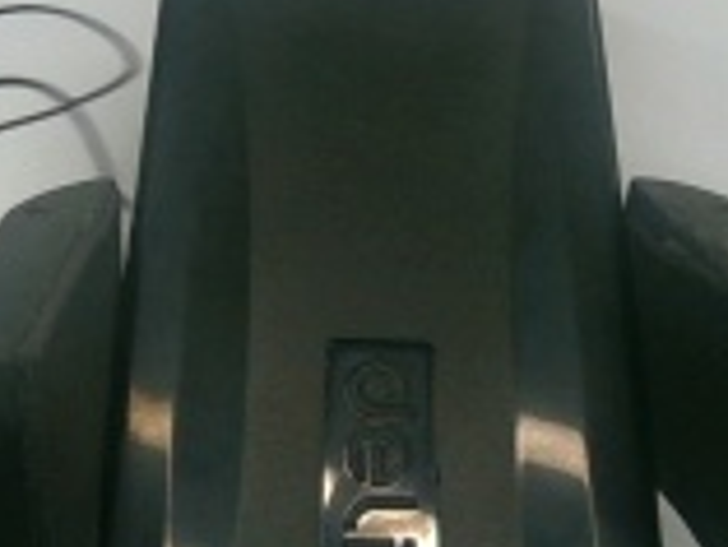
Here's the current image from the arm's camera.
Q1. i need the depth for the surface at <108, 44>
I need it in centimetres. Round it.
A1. 15 centimetres

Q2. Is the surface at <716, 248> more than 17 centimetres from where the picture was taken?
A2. no

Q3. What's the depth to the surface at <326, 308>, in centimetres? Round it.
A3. 9 centimetres

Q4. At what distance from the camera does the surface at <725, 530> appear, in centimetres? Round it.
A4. 8 centimetres

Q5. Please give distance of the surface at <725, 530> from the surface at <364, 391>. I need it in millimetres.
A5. 30 millimetres

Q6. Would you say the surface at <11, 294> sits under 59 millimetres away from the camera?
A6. no

